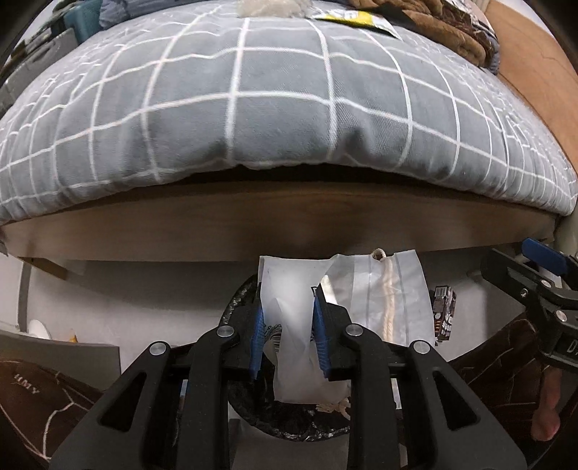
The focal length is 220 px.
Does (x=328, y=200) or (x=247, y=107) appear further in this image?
(x=328, y=200)

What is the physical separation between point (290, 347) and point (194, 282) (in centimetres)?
52.5

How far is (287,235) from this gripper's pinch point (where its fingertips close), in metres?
0.121

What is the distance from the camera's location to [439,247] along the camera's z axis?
0.331 meters

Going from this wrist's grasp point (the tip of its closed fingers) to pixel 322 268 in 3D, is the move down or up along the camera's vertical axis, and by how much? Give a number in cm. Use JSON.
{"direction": "up", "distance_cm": 1.9}

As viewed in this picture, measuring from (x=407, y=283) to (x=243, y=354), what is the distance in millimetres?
90

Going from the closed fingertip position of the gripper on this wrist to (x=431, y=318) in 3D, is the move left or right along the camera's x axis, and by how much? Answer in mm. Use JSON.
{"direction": "right", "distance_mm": 75}

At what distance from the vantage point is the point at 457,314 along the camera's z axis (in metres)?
0.548

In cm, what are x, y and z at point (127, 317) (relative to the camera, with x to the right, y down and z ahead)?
(-45.2, 22.7, 47.9)

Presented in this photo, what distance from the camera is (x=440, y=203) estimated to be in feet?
0.637

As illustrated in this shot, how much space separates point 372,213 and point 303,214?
71mm

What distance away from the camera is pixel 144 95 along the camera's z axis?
8.5 centimetres

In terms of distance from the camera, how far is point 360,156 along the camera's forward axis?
109mm

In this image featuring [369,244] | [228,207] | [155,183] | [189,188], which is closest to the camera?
[155,183]

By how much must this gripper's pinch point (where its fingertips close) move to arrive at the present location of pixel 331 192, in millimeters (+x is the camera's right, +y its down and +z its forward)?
(36, -72, 47)

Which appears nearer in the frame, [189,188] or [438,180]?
[438,180]

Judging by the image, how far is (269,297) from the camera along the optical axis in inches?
3.63

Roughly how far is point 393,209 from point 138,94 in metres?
0.231

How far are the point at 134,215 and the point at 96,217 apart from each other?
0.172 ft

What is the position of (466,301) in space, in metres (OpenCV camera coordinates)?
(0.631, 0.224, 0.568)

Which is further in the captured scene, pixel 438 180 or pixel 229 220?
pixel 229 220

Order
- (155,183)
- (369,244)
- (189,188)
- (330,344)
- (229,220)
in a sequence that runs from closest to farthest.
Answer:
(330,344) → (155,183) → (189,188) → (229,220) → (369,244)

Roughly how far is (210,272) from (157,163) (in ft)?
1.610

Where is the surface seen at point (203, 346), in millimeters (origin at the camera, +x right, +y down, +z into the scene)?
(-29, 38, 67)

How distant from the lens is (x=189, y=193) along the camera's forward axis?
163mm

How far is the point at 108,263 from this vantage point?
53.5 centimetres

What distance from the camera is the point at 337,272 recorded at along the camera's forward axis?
11.6 cm
